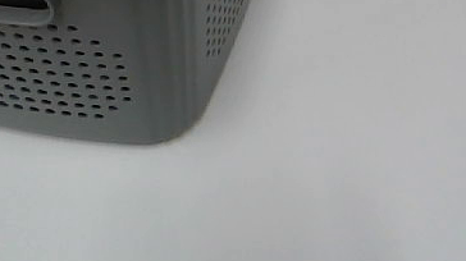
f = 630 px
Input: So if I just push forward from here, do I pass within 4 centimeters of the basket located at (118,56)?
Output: No
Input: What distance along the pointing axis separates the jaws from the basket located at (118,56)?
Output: Still 0.217 meters.
